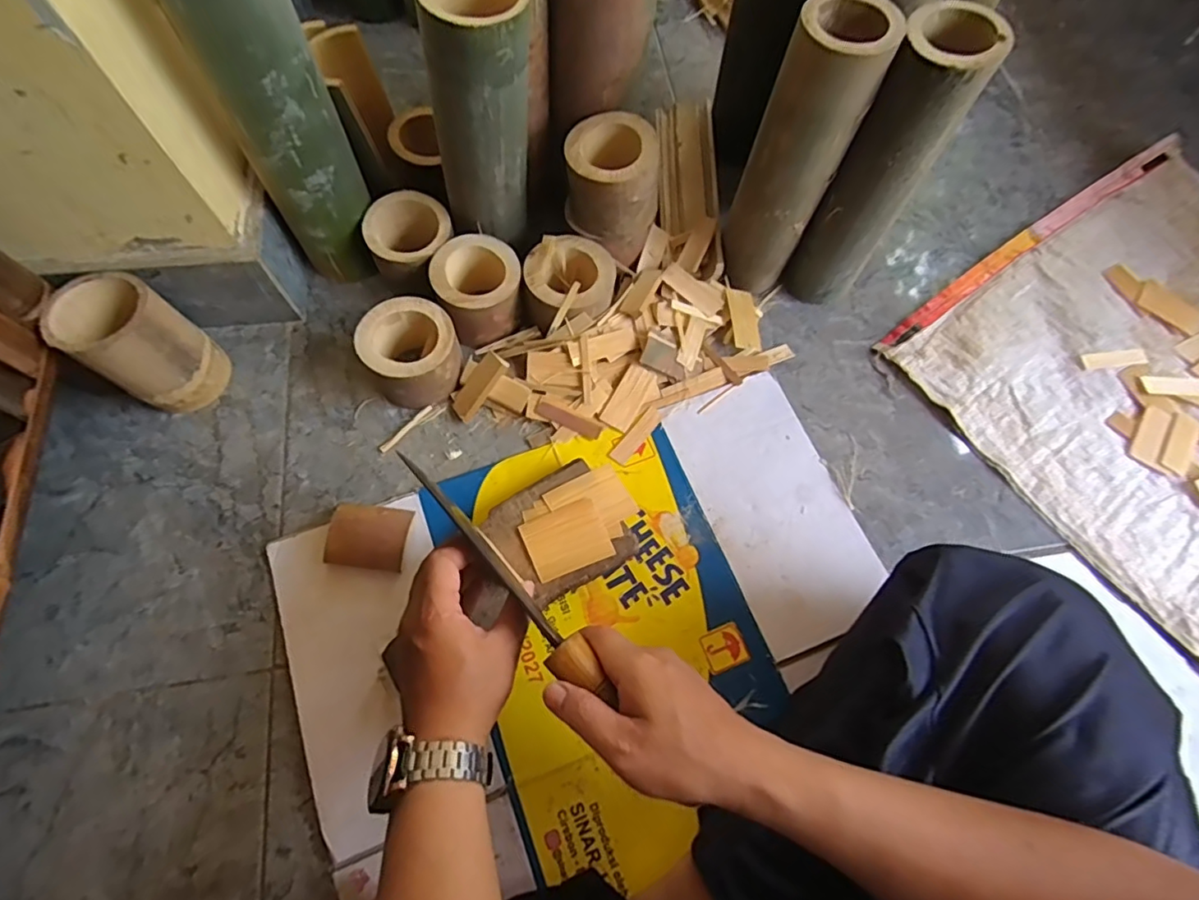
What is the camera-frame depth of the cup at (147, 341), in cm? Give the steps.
Opposite edges: (56, 291), (224, 392)
Physical size parallel to the image plane ~ 18.8 cm
Apparent size = sqrt((224 - 56)**2 + (392 - 291)**2) = 196 px
Focal length ~ 570 px
Distance = focal length * physical size / apparent size = 570 * 18.8 / 196 = 54.7 cm
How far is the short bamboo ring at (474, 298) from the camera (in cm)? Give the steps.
Opposite edges: (475, 234), (475, 349)
Physical size parallel to the image plane ~ 12.2 cm
Apparent size = 349 - 234 = 115 px
Distance = focal length * physical size / apparent size = 570 * 12.2 / 115 = 60.5 cm
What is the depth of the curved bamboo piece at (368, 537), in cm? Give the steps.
Opposite edges: (327, 531), (405, 542)
Physical size parallel to the image plane ~ 7.3 cm
Apparent size = sqrt((405 - 327)**2 + (542 - 531)**2) = 79 px
Distance = focal length * physical size / apparent size = 570 * 7.3 / 79 = 52.7 cm
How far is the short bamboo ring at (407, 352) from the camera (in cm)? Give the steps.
Opposite edges: (409, 296), (409, 409)
Physical size parallel to the image plane ~ 11.5 cm
Apparent size = 409 - 296 = 113 px
Distance = focal length * physical size / apparent size = 570 * 11.5 / 113 = 58.0 cm
